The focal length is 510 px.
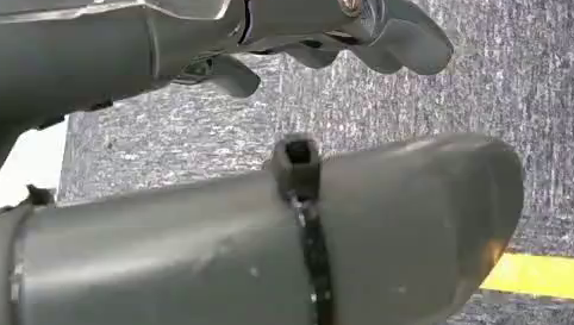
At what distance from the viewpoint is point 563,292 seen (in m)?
0.526

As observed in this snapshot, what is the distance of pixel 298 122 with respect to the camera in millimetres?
790

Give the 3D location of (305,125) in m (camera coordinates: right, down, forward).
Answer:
(0.029, -0.055, 0.780)

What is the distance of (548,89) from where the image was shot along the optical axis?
1.885 ft

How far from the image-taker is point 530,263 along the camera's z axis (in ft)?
1.814

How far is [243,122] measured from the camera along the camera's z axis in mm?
860

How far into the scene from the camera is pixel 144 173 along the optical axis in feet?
3.245

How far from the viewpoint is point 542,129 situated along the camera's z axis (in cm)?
57.1

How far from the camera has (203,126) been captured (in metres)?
0.916

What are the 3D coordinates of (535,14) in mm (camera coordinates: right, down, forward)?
(297, -177, 599)

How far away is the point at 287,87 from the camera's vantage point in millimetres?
814
